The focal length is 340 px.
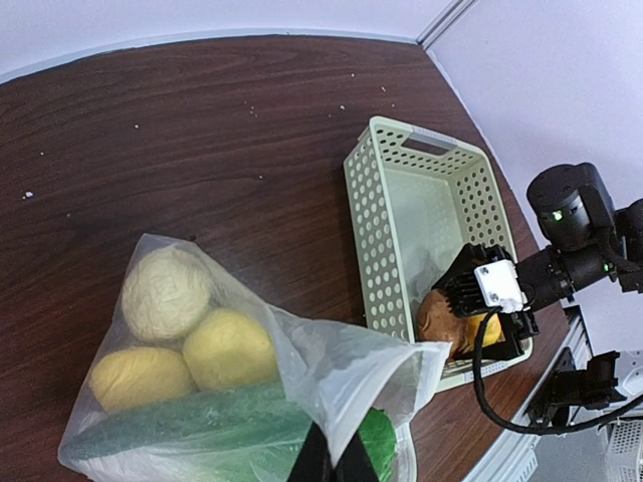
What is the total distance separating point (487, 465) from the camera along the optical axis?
386mm

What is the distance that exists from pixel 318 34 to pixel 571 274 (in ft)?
1.73

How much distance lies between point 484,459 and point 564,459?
277 mm

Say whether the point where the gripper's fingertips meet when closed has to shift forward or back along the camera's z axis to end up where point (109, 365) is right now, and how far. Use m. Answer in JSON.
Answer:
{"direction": "forward", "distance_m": 0.101}

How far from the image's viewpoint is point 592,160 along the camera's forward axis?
495 millimetres

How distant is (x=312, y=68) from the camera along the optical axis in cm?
45.6

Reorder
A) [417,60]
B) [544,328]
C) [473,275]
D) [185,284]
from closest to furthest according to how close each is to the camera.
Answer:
1. [185,284]
2. [473,275]
3. [544,328]
4. [417,60]

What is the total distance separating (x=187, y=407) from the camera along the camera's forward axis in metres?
0.19

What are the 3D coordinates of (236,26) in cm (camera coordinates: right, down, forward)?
(-14.4, -34.7, 43.0)

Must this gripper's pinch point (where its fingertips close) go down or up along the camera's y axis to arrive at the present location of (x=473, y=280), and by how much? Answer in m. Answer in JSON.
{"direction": "up", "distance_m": 0.028}

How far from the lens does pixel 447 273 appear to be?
0.37 metres

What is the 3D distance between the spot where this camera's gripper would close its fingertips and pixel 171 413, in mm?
149

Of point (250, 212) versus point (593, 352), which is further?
point (593, 352)

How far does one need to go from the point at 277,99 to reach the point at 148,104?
166 millimetres

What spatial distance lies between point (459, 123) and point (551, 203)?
0.42 m

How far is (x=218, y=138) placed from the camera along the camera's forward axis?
35.3 cm

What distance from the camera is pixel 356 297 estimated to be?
1.221 ft

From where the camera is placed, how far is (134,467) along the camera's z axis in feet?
0.55

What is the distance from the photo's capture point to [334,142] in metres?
0.43

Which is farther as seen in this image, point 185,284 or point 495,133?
point 495,133

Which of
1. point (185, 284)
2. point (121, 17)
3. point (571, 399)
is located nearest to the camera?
point (185, 284)

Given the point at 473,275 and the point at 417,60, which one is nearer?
the point at 473,275

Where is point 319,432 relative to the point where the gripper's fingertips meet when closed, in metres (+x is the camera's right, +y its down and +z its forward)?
(-0.004, -0.006, -0.013)

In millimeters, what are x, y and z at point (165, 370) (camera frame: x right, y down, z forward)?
(-115, 83, 207)

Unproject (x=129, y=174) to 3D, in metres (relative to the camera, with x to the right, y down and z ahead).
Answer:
(-0.204, -0.078, 0.295)

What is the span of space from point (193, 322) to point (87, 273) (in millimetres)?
127

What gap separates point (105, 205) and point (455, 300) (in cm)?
33.5
